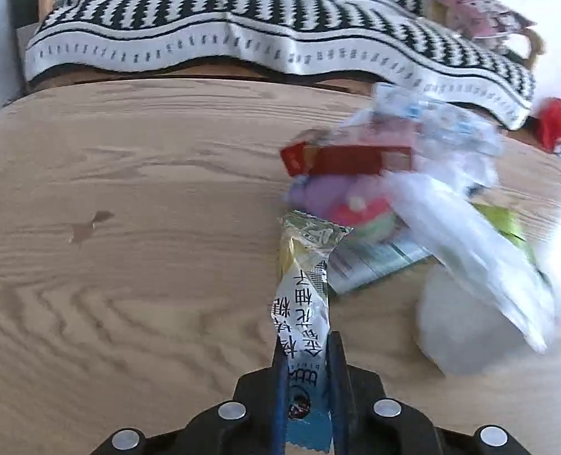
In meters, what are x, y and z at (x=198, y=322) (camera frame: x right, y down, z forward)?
(-0.051, 0.057, 0.201)

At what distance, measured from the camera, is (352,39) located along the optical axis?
2.680 feet

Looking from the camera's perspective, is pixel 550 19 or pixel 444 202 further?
pixel 550 19

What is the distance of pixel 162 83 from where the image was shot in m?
0.427

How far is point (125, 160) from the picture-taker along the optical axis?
302 millimetres

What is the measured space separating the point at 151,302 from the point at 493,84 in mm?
1147

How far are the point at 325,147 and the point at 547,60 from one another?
2271 mm

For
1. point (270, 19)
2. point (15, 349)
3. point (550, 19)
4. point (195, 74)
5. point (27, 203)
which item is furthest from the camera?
point (550, 19)

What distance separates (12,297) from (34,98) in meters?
0.364

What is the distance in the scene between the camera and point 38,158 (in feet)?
0.968

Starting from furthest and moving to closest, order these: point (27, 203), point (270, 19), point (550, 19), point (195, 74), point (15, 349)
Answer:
point (550, 19) → point (195, 74) → point (270, 19) → point (27, 203) → point (15, 349)

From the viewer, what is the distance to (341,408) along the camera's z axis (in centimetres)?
7.4

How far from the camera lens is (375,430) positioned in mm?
66

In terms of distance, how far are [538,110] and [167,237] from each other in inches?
97.35

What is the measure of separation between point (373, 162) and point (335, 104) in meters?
0.252

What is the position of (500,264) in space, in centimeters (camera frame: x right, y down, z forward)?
(10.1, 1.5, 13.4)

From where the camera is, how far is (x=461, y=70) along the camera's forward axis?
86.4 centimetres

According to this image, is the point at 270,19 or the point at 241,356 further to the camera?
the point at 270,19

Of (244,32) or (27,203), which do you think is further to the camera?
(244,32)

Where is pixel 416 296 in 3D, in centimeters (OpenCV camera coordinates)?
(10.0, 5.0, 23.5)

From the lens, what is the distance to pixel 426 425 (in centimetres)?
6.2

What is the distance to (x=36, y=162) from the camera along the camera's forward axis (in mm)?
290

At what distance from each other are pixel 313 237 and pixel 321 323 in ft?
0.135
